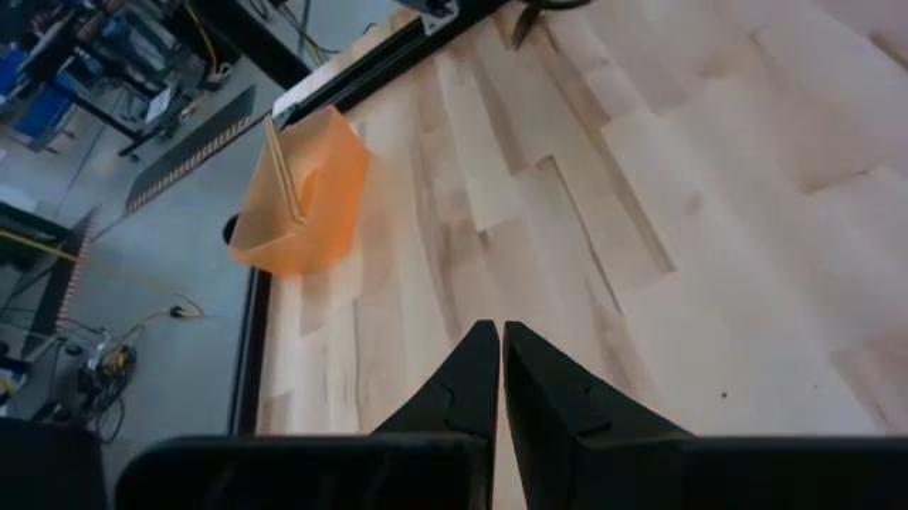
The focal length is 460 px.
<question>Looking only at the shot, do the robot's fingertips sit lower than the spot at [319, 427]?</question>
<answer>No</answer>
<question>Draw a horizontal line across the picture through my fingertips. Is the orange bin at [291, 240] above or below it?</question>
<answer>Above</answer>
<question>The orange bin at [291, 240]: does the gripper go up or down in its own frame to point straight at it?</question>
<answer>Down</answer>
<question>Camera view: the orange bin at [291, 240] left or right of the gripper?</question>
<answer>Left</answer>
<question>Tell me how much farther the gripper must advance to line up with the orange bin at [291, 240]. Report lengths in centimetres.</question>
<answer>Approx. 34.4 cm</answer>
